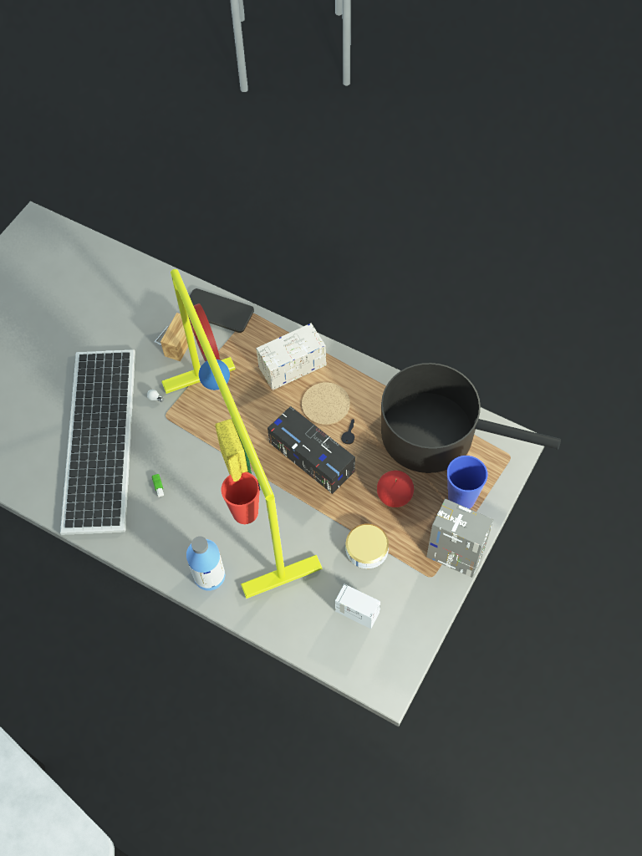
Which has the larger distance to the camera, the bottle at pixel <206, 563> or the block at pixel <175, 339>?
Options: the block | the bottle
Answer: the block
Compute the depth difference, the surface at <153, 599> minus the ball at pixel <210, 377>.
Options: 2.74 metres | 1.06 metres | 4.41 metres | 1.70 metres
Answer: 1.06 metres
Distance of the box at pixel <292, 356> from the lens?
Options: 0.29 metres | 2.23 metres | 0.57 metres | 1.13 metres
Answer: 2.23 metres
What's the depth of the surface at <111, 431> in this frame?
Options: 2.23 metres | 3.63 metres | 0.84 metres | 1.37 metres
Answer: 2.23 metres
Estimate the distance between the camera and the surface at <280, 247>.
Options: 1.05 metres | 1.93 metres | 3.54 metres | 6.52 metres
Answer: 3.54 metres
